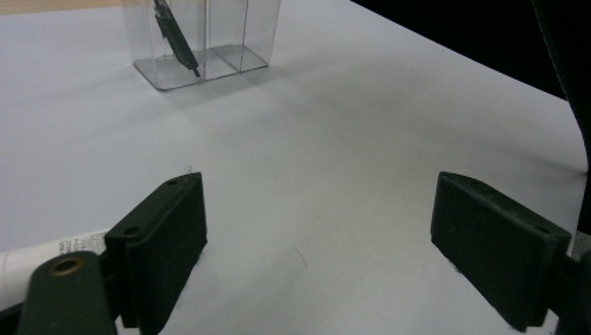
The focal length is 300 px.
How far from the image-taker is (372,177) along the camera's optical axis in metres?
0.240

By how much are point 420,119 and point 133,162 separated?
27.4 cm

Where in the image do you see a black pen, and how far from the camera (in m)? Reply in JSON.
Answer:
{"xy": [176, 36], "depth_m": 0.236}

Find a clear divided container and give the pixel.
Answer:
(241, 35)

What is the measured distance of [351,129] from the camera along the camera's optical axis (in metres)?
0.282

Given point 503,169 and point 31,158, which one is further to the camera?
point 503,169

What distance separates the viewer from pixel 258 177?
0.214 metres

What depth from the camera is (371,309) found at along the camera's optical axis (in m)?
0.164

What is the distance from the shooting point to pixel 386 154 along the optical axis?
26.6 cm

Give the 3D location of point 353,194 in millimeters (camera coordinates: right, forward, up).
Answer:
(43, 222, -20)

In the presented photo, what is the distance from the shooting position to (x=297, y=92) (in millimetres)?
307

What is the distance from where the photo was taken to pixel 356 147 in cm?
26.4

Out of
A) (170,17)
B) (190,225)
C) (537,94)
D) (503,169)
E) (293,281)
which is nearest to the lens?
(190,225)

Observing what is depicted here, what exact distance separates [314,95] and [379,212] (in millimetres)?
147

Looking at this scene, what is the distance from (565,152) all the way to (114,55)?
1.597 ft

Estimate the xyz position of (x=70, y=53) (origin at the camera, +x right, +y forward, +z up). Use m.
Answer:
(-0.205, 0.273, 0.104)

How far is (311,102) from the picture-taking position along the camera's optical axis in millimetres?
300

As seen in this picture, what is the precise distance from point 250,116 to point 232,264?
0.453ft

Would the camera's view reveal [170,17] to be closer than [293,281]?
No
